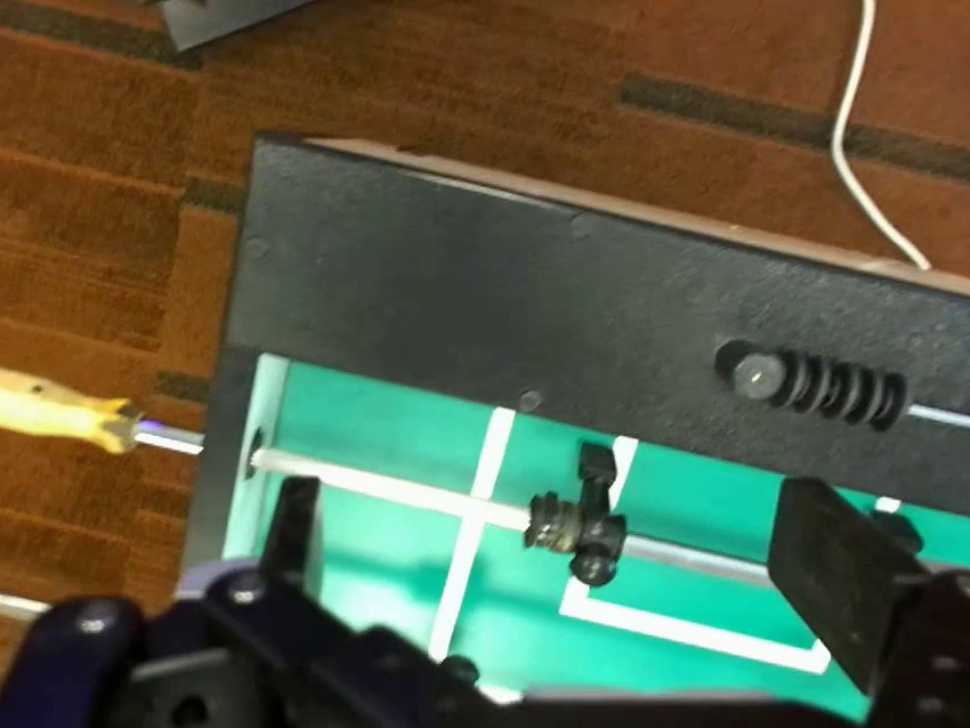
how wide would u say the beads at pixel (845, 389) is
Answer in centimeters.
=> about 2.9 cm
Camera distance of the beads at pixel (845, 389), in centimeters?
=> about 44.2 cm
